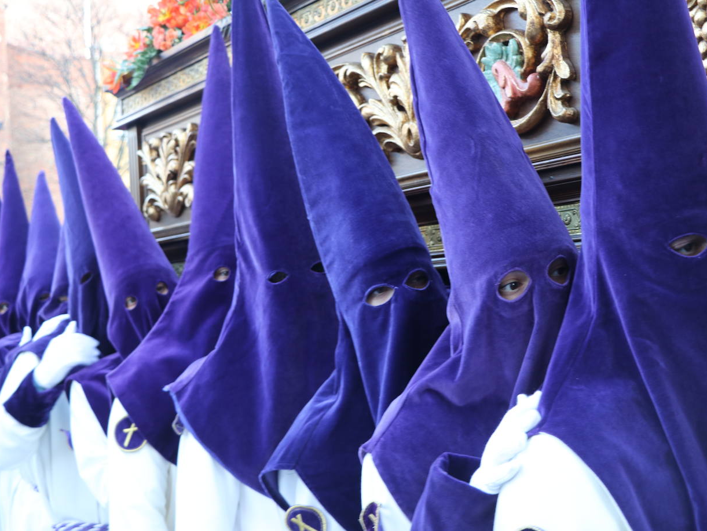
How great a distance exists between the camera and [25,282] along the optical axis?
3130 millimetres

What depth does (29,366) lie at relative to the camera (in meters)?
2.66

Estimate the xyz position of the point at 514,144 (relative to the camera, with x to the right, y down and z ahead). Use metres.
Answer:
(0.29, -0.22, 1.43)

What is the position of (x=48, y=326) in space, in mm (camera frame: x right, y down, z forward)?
(-1069, 214, 2792)

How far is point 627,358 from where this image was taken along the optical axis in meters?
1.23

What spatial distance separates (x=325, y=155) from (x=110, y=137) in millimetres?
7399

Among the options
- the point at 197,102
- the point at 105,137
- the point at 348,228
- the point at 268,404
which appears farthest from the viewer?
the point at 105,137

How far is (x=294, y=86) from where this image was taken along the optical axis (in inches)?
66.8

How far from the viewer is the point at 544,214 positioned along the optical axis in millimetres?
1358

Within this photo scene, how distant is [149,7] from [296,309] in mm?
1869

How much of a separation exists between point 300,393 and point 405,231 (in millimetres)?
505

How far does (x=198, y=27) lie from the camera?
118 inches

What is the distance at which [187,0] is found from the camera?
9.91 ft

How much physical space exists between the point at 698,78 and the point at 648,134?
0.12 m

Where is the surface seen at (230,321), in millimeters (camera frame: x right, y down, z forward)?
(-305, 138, 1965)

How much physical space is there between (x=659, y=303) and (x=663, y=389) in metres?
0.13

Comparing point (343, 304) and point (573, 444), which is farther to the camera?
point (343, 304)

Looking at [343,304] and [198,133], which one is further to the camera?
[198,133]

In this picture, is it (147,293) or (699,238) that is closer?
(699,238)

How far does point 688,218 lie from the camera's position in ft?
3.86

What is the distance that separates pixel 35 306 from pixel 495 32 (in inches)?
81.1

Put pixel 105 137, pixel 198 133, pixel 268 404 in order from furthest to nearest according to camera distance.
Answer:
pixel 105 137 > pixel 198 133 > pixel 268 404

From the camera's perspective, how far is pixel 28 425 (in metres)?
2.57
